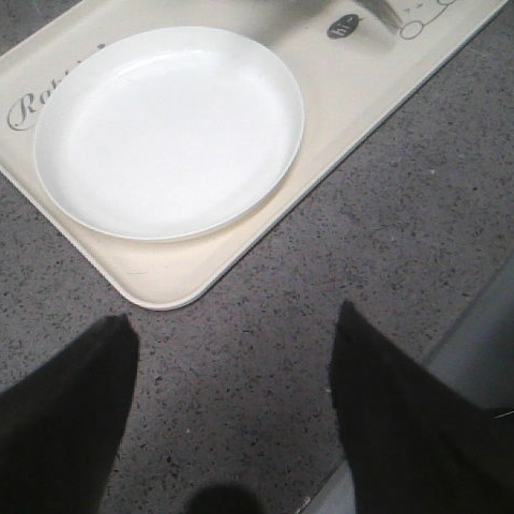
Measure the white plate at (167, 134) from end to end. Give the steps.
Physical size ~ 18.2 cm
Opposite edges: (36, 160), (302, 107)
Size in pixels = sqrt((302 - 36)**2 + (160 - 107)**2) = 271 px
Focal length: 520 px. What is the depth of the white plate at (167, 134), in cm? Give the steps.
Depth = focal length * physical size / size in pixels = 520 * 18.2 / 271 = 34.9 cm
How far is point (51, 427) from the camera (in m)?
0.080
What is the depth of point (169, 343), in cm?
30.0
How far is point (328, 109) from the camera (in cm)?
36.8
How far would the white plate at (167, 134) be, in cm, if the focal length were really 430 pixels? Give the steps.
Depth = focal length * physical size / size in pixels = 430 * 18.2 / 271 = 28.9 cm
